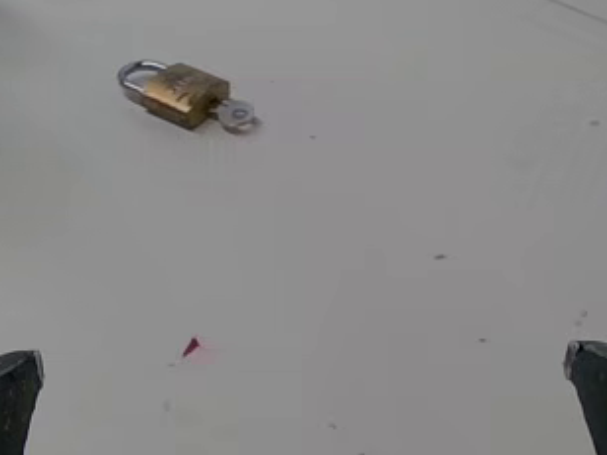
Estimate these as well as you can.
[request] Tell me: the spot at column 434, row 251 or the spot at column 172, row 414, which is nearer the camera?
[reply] The spot at column 172, row 414.
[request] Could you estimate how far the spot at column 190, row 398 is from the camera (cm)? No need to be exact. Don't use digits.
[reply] Nineteen centimetres.
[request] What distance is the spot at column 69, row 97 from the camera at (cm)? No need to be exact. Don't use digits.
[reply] Twenty-eight centimetres.
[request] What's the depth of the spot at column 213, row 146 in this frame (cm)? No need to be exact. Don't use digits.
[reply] Twenty-six centimetres.
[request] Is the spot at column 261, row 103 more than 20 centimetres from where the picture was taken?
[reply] Yes.
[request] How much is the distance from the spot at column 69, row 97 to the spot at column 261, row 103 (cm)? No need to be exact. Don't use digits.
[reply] Seven centimetres.
